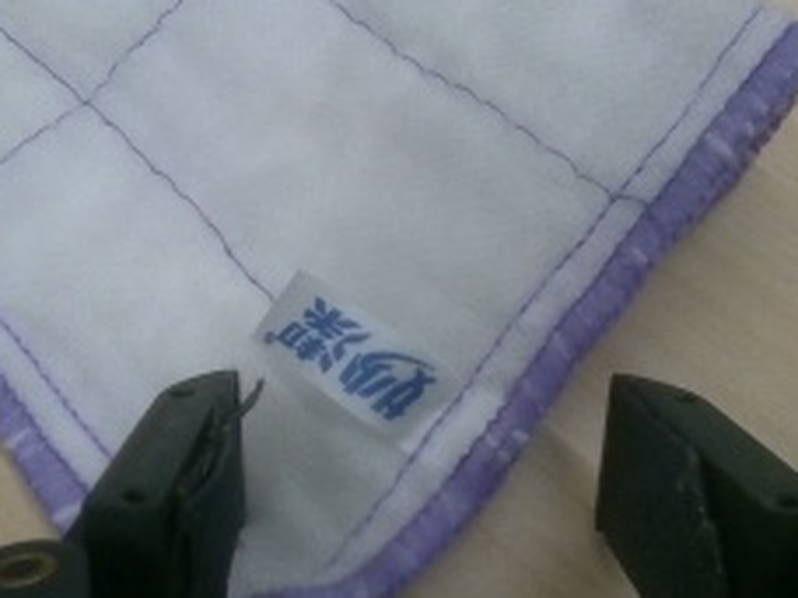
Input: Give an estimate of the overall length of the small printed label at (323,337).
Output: 2.5 cm end to end.
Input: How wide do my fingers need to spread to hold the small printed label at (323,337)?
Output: That'd be about 1.2 cm.
